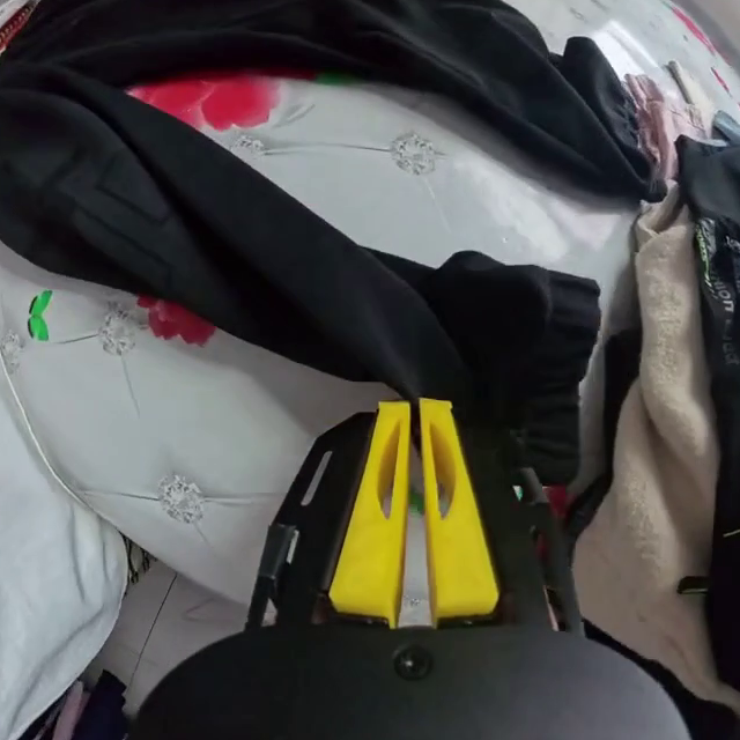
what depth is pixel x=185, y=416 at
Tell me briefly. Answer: It's 194mm away.
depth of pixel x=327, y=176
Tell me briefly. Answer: 200mm from the camera.
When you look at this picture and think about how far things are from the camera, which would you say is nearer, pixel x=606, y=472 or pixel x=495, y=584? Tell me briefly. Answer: The nearer one is pixel x=495, y=584.
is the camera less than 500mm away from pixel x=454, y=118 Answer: Yep.
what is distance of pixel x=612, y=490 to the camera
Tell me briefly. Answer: Close to 192mm.
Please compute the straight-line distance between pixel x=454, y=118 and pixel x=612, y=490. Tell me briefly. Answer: My estimate is 311mm.
